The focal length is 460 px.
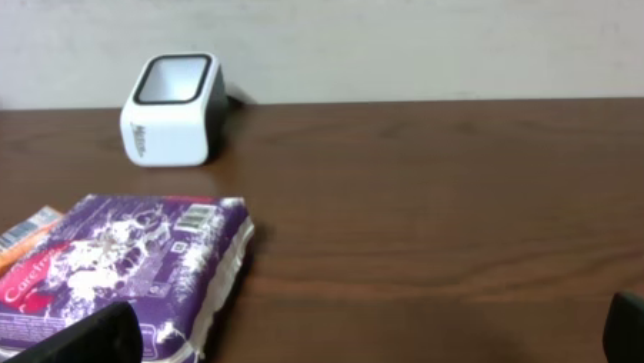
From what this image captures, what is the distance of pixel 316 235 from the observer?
384 millimetres

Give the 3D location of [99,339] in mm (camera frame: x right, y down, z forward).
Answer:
(-39, 28, 85)

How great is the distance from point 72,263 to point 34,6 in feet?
1.457

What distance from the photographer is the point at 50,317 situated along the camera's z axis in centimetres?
25.9

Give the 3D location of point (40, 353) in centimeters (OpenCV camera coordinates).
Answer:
(-4.4, 2.7, 7.7)

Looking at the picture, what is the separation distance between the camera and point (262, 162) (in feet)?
1.624

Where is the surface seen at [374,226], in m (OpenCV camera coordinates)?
(0.045, 0.037, 0.385)

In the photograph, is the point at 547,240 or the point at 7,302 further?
the point at 547,240

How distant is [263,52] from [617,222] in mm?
431

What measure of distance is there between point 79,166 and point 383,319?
0.386 m

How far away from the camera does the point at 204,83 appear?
49.2 centimetres

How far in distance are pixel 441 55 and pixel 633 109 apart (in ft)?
0.787

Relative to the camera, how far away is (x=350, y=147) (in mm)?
502

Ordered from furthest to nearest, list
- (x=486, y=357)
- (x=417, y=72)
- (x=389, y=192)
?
1. (x=417, y=72)
2. (x=389, y=192)
3. (x=486, y=357)

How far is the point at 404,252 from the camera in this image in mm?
353

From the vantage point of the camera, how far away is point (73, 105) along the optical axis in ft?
2.161

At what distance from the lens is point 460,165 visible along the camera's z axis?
17.81 inches

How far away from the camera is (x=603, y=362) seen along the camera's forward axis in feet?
0.839

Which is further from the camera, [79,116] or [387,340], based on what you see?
[79,116]

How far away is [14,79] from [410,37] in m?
0.523

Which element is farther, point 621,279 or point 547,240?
point 547,240

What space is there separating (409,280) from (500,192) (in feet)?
0.458

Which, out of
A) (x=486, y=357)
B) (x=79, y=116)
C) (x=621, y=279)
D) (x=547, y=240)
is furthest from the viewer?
(x=79, y=116)
